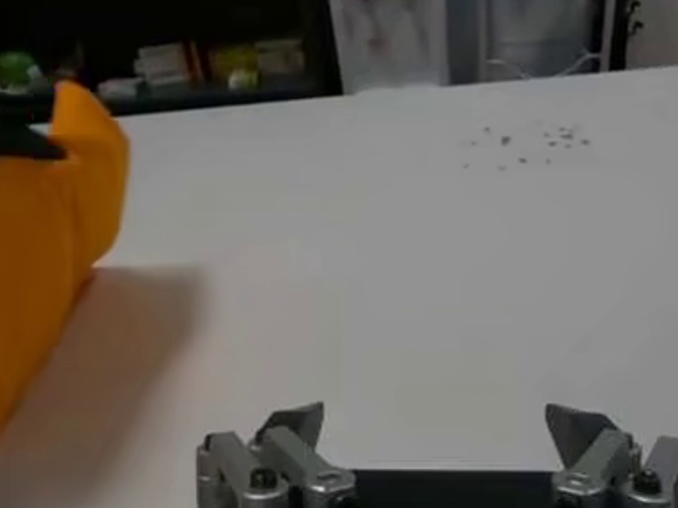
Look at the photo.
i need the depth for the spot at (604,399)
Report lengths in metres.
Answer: 0.270 m
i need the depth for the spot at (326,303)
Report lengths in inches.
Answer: 14.5 in
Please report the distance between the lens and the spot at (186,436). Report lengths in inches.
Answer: 11.9 in
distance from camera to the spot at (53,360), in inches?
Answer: 14.6 in
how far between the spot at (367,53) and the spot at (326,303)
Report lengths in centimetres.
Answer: 136.1 cm
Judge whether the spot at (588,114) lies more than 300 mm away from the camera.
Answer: Yes
